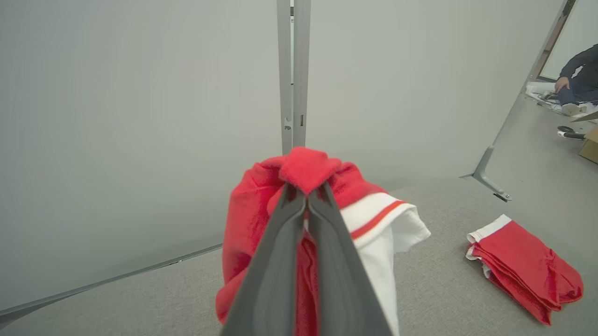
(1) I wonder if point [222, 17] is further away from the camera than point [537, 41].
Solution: no
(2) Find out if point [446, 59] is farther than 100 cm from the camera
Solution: no
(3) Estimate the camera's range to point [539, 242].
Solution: ~41.7 cm
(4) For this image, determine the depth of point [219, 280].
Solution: ~39.0 cm
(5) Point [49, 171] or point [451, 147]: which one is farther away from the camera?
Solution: point [451, 147]
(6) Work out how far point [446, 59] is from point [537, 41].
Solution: ~48.8 cm
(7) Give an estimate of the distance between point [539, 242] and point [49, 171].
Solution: ~102.4 cm
